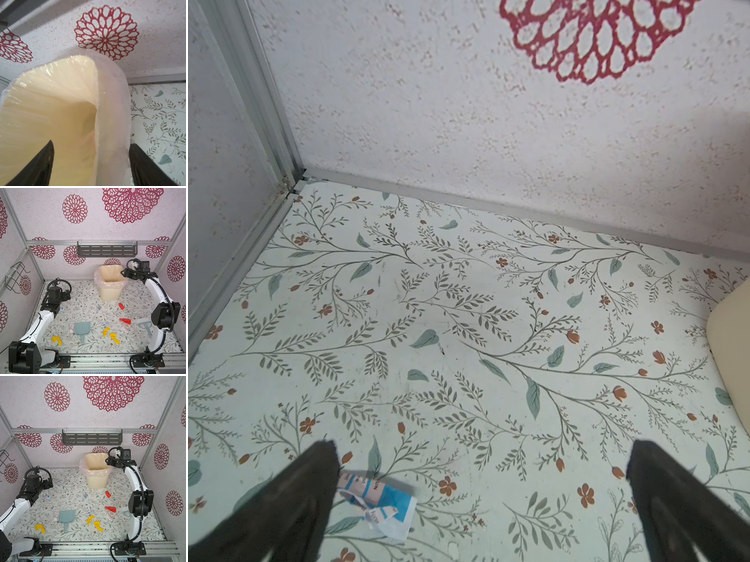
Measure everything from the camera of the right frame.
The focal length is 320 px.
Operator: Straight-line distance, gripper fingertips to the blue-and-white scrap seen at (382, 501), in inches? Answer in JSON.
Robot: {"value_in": 8.7}
